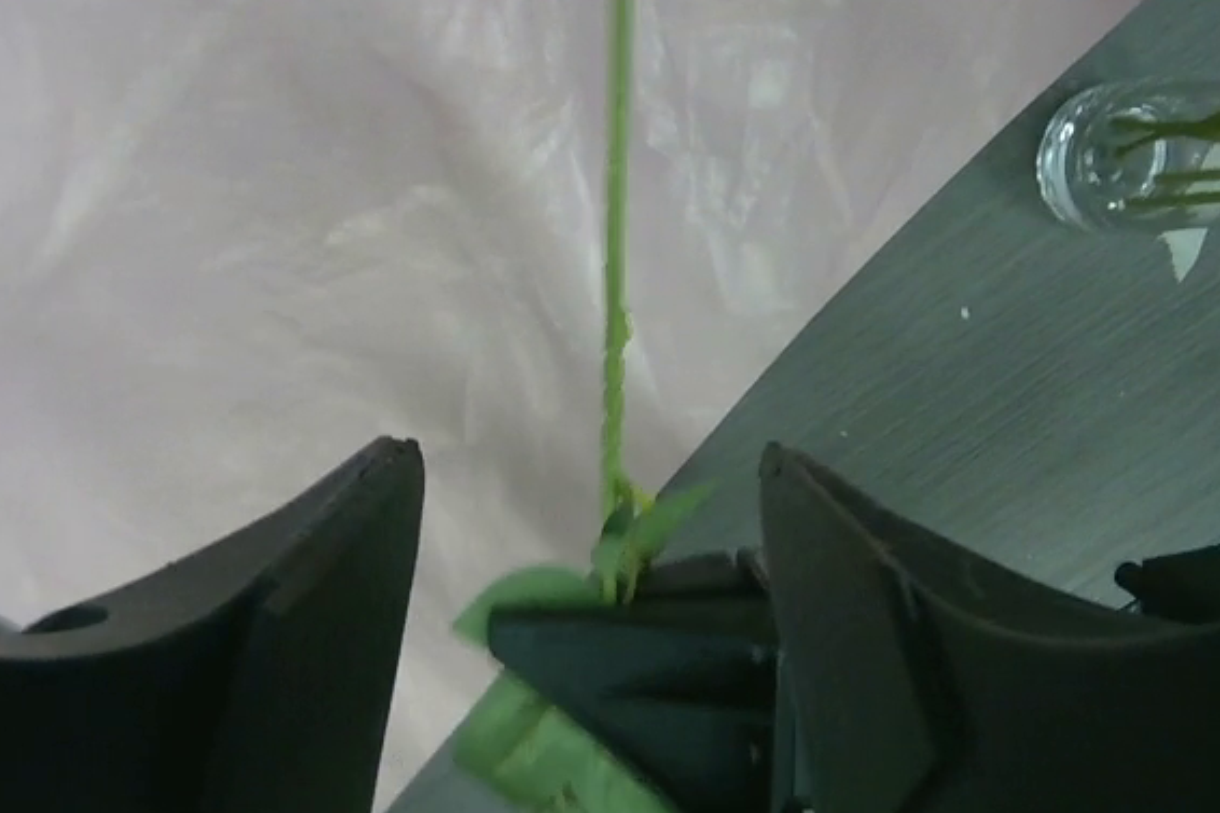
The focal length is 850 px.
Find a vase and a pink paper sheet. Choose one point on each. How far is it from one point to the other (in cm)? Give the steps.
Vase: at (1160, 154), depth ≈ 38.3 cm
Pink paper sheet: at (259, 89), depth ≈ 33.9 cm
Gap across the image ≈ 39.3 cm
Depth gap = 38.3 − 33.9 = 4.4 cm
Straight-line distance = √(gap across the image² + depth gap²) = √(39.3² + 4.4²) = 39.5 cm
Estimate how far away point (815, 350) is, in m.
0.394
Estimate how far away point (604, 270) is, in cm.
37.1
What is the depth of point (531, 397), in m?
0.380
